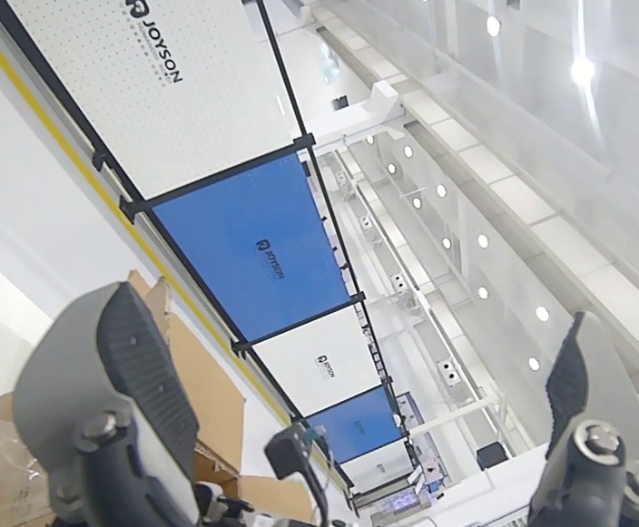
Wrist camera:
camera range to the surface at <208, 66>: 225 cm.
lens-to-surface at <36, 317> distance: 60 cm.
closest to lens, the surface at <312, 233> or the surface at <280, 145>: The surface at <280, 145>.
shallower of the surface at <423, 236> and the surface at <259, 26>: The surface at <259, 26>.
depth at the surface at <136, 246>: 251 cm.
